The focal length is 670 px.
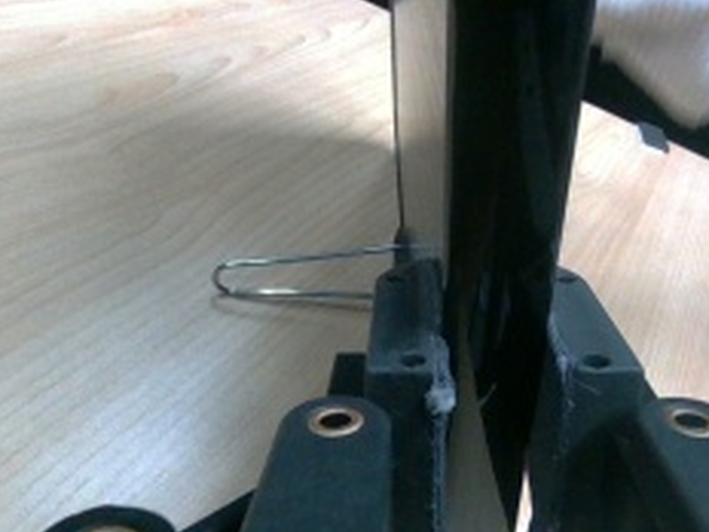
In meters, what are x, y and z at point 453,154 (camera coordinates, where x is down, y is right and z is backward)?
(-0.012, 0.011, -0.075)

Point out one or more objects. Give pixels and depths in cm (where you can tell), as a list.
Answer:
- board (484, 160): 7.3 cm
- wire clip (291, 279)

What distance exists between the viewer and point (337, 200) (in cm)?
33.0

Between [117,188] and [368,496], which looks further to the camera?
[117,188]

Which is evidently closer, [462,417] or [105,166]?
[462,417]

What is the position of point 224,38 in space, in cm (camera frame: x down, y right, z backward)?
(-15.0, -8.5, -45.5)

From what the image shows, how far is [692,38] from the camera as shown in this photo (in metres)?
0.19

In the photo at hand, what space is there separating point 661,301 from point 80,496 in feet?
0.91

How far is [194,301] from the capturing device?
0.822 feet

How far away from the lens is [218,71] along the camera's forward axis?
1.358 feet

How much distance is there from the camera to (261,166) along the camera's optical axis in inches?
13.31

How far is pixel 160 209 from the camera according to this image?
0.29 meters

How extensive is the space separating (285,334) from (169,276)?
0.165ft

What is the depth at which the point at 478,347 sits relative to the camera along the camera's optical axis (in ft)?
0.27

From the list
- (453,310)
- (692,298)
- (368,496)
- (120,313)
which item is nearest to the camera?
(368,496)

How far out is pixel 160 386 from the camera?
0.22 meters

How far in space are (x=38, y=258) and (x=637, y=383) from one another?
0.23 metres

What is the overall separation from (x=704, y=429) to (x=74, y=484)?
0.547 ft
